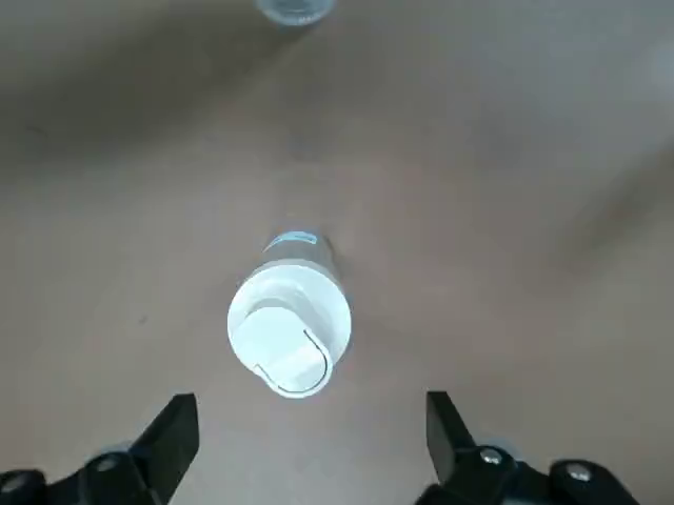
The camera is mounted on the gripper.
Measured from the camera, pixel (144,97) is 38.5 centimeters away.
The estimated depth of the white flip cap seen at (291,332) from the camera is 16.5 centimeters.
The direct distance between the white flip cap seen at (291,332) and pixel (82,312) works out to 34.7 centimeters.
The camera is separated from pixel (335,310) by 19.9 centimeters.
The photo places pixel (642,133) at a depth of 42.2 centimeters.
